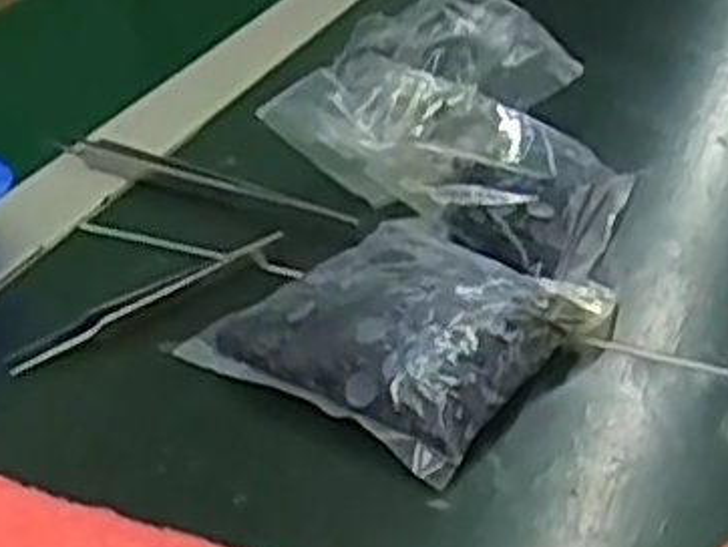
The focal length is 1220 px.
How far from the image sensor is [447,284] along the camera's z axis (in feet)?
1.32

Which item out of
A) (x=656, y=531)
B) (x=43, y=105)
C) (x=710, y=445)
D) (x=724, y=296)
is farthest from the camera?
(x=43, y=105)

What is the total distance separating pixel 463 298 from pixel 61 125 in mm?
1150

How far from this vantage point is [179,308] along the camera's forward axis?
431mm

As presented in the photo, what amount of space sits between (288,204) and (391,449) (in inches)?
6.22

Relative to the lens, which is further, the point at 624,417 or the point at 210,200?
the point at 210,200

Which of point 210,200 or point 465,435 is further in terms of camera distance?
point 210,200

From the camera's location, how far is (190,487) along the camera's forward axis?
354mm

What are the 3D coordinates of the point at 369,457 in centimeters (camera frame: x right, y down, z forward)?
(0.1, 5.4, 35.6)

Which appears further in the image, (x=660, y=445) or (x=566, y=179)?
(x=566, y=179)

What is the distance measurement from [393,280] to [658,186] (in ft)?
0.54

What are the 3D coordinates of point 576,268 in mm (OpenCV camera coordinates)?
(78, -2, 450)

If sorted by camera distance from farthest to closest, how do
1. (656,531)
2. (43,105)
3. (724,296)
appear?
(43,105)
(724,296)
(656,531)

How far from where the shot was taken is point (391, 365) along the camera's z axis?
0.37m

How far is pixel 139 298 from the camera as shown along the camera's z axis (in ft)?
1.42

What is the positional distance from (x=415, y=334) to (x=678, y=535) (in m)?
0.10

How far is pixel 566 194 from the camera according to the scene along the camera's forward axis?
18.67 inches

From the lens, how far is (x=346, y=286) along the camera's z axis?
0.41m

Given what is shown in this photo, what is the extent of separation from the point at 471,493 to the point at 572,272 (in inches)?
4.85

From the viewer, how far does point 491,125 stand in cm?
51.9

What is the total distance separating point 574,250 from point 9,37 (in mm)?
1155

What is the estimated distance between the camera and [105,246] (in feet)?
1.58

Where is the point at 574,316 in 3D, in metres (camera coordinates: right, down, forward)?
(0.071, 0.015, 0.413)
